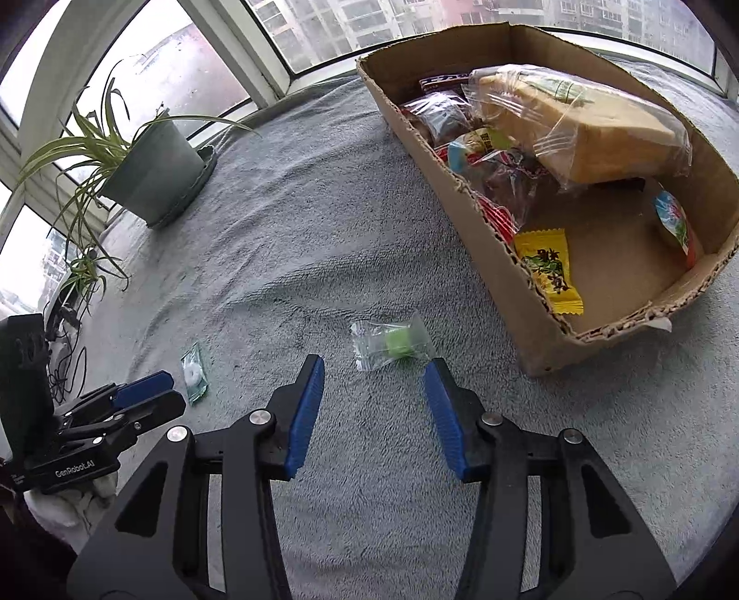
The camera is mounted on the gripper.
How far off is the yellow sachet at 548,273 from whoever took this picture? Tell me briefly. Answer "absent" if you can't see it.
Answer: Its depth is about 10.6 cm.
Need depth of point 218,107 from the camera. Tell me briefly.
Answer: 35.4 cm.
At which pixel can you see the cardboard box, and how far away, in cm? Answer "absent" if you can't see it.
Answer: 545,333, 6.7 cm
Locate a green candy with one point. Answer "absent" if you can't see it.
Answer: 393,344
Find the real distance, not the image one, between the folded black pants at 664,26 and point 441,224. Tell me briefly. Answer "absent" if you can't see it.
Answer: absent
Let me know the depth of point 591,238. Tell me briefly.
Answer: 11.5 cm or so.
